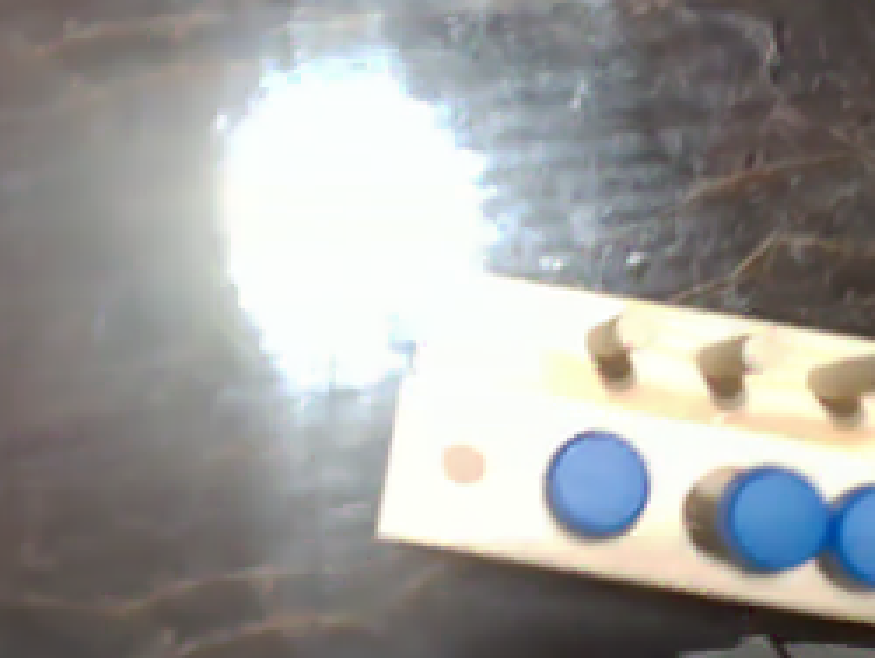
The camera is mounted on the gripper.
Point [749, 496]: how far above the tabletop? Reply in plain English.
Measured up from the tabletop, point [749, 496] is at 11.0 cm.
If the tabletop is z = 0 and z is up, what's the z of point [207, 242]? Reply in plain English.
Point [207, 242] is 0.0 cm above the tabletop.
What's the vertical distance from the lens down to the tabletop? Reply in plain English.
The lens's height over the tabletop is 41.6 cm.
